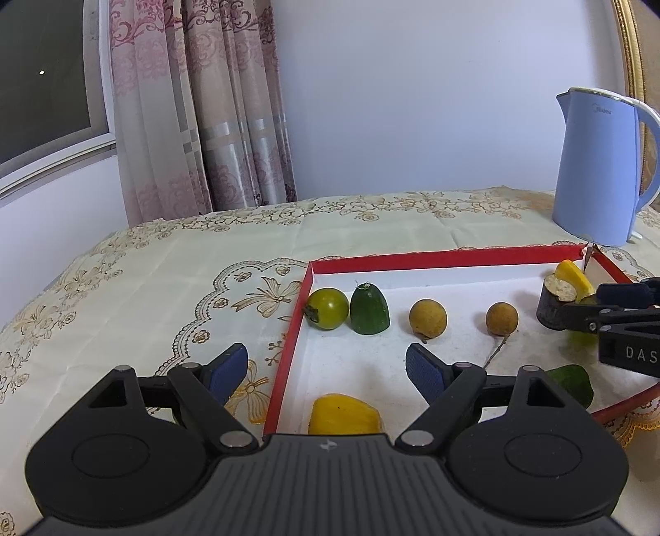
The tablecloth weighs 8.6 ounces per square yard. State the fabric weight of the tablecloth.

The tablecloth weighs 8.6 ounces per square yard.

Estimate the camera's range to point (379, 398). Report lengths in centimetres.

19.0 cm

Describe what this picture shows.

A black gripper with blue pads faces a red-rimmed white tray of fruit and vegetable-like items on a patterned tablecloth, while another black gripper reaches in from the right.

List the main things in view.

Tray, fruit and vegetable-like items, blue pitcher, tablecloth, curtain, window, two black grippers

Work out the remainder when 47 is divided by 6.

5

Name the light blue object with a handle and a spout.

A pitcher or kettle

